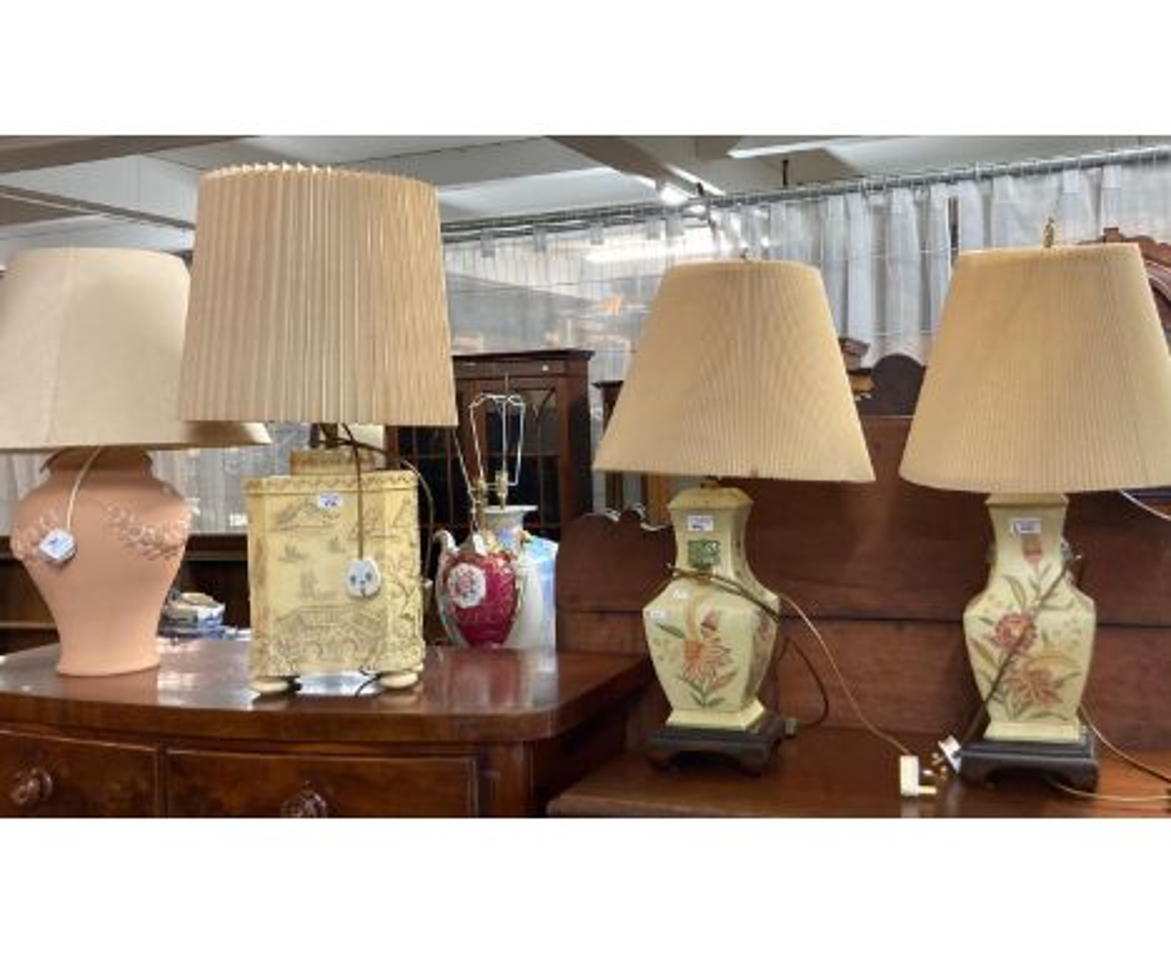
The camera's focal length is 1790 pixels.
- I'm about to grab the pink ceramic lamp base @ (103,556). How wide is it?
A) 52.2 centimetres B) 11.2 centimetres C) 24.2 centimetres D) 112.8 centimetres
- C
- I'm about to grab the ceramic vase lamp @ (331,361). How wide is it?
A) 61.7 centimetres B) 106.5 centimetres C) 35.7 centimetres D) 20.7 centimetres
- C
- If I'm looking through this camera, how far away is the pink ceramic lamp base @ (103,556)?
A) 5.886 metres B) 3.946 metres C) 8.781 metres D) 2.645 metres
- D
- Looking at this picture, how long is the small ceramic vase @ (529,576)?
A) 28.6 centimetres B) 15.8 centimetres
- A
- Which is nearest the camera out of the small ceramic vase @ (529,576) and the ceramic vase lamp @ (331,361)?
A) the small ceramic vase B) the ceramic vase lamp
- B
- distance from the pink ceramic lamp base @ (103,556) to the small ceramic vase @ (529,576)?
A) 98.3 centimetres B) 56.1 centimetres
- A
